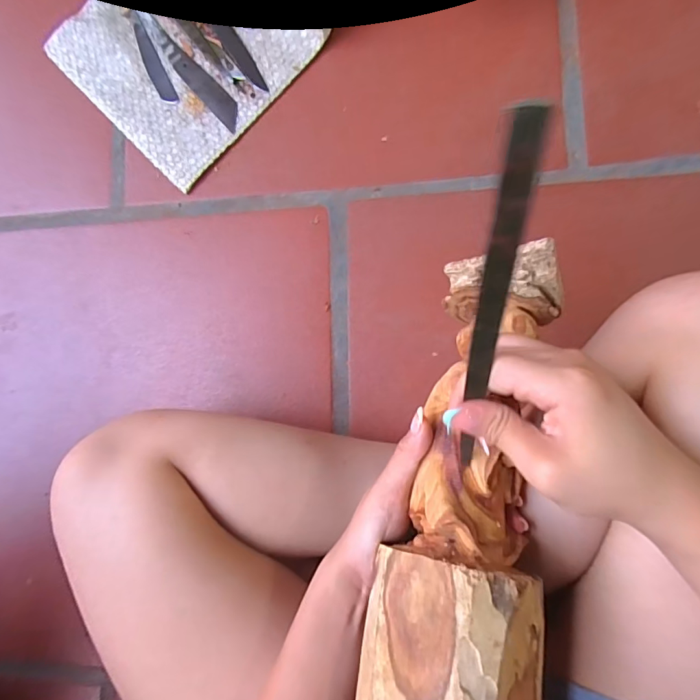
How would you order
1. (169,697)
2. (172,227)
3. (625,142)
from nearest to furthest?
(169,697) → (625,142) → (172,227)

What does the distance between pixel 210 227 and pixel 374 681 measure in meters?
0.46

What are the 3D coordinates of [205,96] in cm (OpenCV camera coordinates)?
(-17.3, -30.4, 54.7)

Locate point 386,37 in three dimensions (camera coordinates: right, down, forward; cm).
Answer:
(4.1, -34.9, 51.2)

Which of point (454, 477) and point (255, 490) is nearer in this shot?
point (454, 477)

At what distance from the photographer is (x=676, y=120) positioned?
1.523 ft

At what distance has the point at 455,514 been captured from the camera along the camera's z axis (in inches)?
10.17

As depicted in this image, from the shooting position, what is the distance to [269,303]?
0.51 metres

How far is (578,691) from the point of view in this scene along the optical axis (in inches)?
11.45

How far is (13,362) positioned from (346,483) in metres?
0.45

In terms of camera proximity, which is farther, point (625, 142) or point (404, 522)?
point (625, 142)

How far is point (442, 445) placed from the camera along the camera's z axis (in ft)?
0.94

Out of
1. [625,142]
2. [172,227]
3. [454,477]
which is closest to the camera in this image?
[454,477]

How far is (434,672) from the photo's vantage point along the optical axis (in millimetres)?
230

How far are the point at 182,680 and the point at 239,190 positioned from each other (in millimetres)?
467

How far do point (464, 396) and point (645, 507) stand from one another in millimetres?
95

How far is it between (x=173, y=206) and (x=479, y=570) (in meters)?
0.50

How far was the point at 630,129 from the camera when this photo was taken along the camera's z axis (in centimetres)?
47.0

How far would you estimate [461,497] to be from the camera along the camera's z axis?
10.58 inches

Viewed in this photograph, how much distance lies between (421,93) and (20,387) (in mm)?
576

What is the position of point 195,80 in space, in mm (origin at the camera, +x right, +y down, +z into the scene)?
(-187, -326, 553)

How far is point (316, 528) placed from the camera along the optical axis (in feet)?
1.22

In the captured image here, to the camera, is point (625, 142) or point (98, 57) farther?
point (98, 57)
